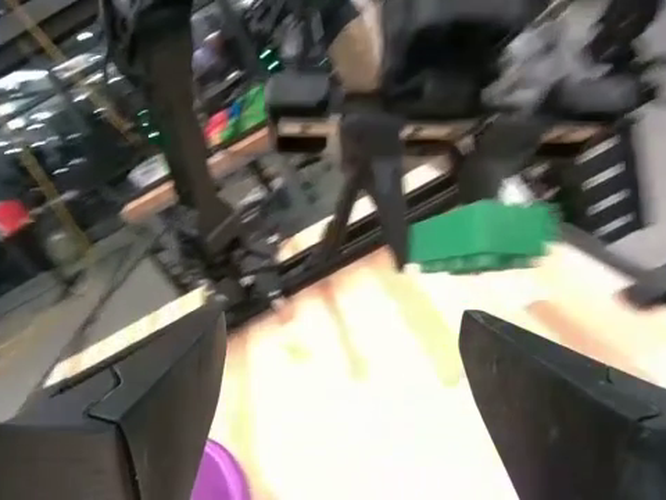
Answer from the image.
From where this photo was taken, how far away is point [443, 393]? Around 0.385 meters.
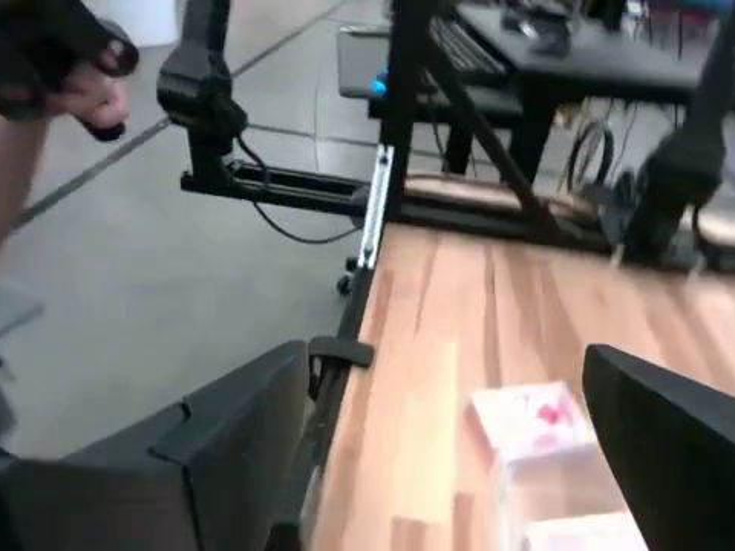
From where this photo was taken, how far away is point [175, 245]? Around 2.078 meters.
